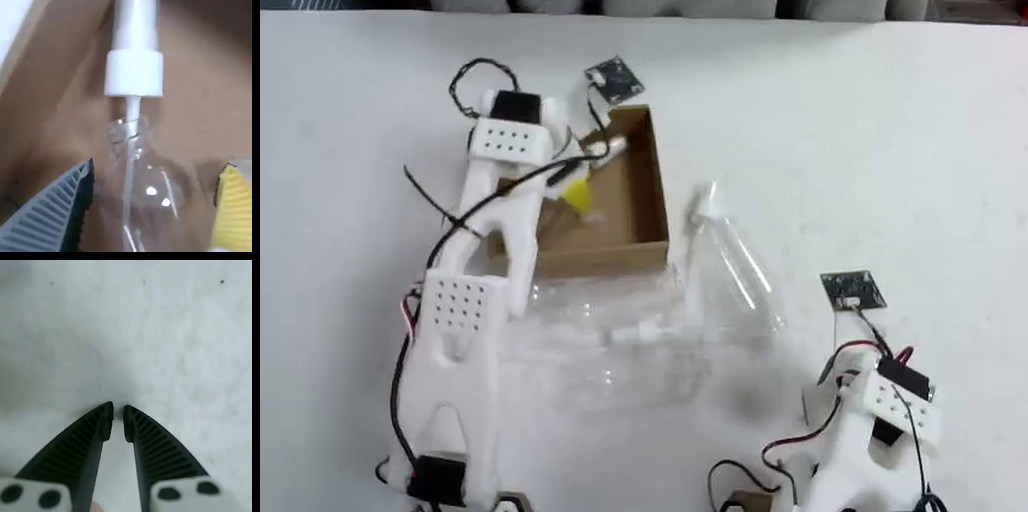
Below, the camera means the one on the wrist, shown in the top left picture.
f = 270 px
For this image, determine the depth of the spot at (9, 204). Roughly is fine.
15 cm
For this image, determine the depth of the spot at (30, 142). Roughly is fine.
15 cm
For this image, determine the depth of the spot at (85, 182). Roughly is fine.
11 cm
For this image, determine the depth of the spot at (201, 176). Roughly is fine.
14 cm
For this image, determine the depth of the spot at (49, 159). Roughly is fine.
16 cm
